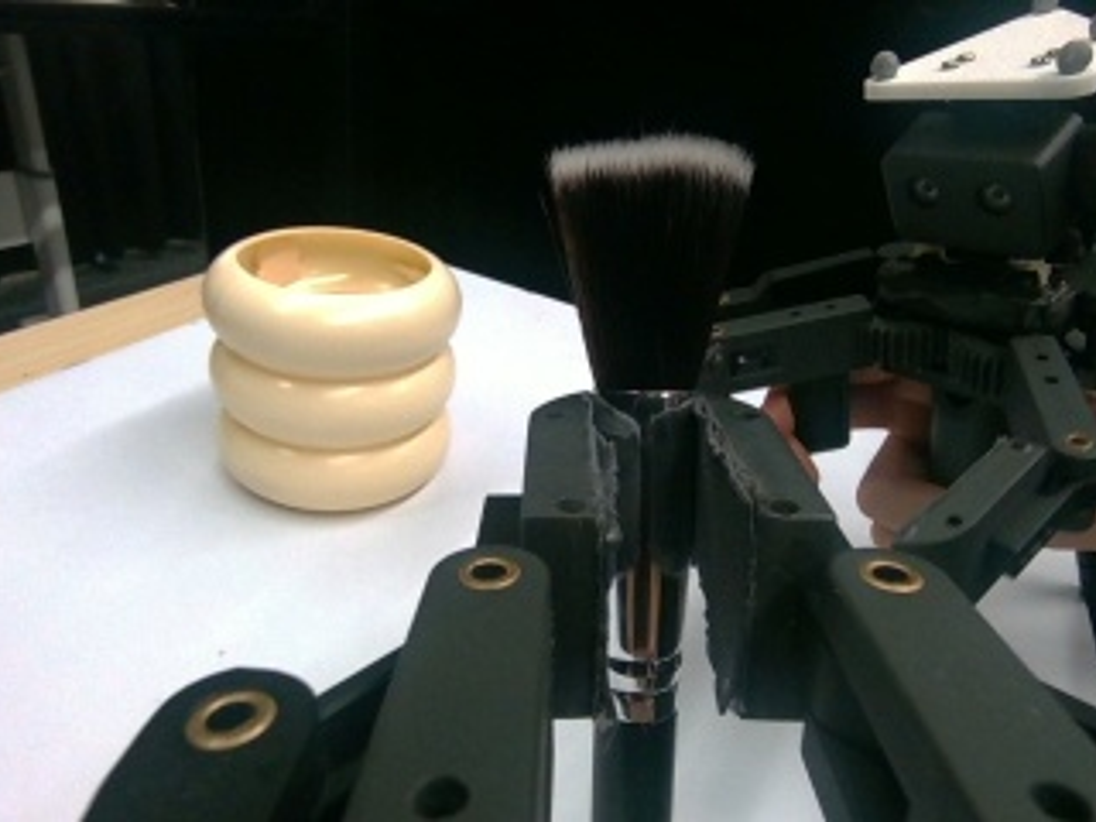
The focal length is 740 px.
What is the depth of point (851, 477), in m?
0.398
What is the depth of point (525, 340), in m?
0.492
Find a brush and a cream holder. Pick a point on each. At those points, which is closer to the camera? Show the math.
Brush: pixel (635, 244), depth ≈ 8.4 cm
Cream holder: pixel (333, 303), depth ≈ 27.0 cm
Comparison: 8.4 < 27.0
Closer to the camera: brush
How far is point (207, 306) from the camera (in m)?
0.280
